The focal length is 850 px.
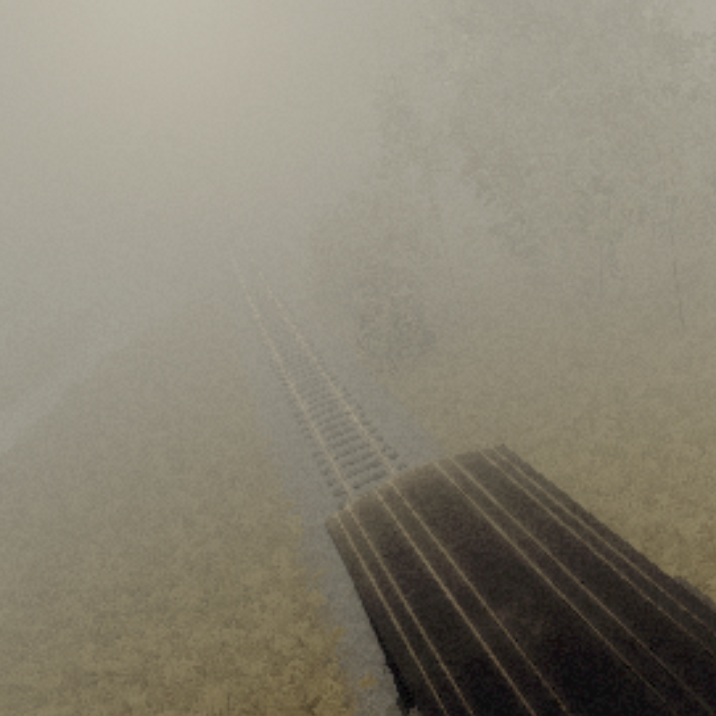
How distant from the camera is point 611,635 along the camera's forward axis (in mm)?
8866

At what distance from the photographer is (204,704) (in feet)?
63.6

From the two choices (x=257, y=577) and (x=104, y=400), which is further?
(x=104, y=400)

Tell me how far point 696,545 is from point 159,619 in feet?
49.3

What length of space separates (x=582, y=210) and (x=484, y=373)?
755cm

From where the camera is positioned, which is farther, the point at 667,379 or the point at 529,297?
the point at 529,297

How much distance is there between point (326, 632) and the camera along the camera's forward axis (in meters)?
20.5

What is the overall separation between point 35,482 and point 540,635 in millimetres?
34779

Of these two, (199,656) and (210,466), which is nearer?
(199,656)

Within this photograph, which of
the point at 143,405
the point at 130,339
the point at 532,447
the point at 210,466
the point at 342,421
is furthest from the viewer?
the point at 130,339

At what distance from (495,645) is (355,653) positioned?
403 inches

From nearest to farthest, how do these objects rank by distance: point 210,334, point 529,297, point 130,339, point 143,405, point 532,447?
point 532,447
point 529,297
point 143,405
point 210,334
point 130,339

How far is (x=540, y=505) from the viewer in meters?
12.3

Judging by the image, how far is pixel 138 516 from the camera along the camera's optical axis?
3215cm

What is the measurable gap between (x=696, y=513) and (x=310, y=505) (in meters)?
12.3

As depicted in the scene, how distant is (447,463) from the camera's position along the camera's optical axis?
47.7ft
